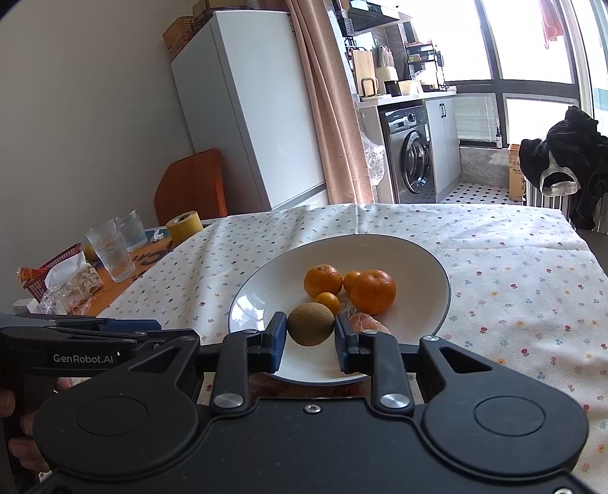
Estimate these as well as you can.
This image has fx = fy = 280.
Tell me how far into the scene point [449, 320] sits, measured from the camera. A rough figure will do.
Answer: 24 cm
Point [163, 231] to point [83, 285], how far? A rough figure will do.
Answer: 28 cm
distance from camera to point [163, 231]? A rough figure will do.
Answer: 69 cm
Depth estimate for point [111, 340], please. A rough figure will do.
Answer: 13 cm
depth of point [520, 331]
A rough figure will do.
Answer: 19 cm
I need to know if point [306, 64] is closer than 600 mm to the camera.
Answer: No
